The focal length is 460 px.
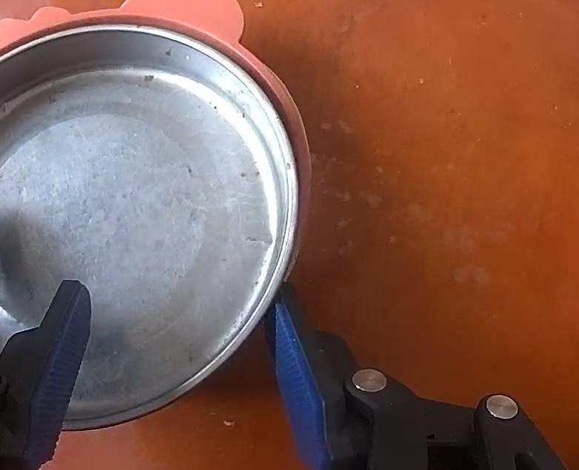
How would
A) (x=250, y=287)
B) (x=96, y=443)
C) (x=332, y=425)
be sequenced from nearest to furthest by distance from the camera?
(x=332, y=425), (x=250, y=287), (x=96, y=443)

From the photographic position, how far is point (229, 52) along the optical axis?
0.137 m

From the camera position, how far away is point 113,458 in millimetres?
153

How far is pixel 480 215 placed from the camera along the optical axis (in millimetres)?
173

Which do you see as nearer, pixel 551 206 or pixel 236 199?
pixel 236 199

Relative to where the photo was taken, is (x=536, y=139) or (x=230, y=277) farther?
(x=536, y=139)

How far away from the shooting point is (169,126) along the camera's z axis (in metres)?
0.145

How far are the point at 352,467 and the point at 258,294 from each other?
0.064 metres

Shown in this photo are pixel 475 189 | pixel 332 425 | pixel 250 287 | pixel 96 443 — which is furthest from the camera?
pixel 475 189

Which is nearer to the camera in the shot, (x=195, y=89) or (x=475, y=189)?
(x=195, y=89)

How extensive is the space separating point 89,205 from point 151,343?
0.051m

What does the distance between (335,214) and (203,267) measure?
0.188 ft

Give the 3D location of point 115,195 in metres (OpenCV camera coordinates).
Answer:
(-0.057, -0.013, 0.142)

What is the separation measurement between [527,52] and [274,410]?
7.49 inches

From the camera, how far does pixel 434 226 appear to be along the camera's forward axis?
17.2 cm

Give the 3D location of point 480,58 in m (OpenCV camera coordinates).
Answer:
(0.091, -0.074, 0.184)

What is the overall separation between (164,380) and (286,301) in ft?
0.139

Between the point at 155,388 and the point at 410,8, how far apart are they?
0.607 feet

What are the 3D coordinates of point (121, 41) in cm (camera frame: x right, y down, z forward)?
(-5.6, -6.7, 13.9)

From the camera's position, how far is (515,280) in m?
0.170

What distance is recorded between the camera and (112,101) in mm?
146

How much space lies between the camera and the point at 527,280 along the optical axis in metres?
0.170

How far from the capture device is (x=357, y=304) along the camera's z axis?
16.6 cm
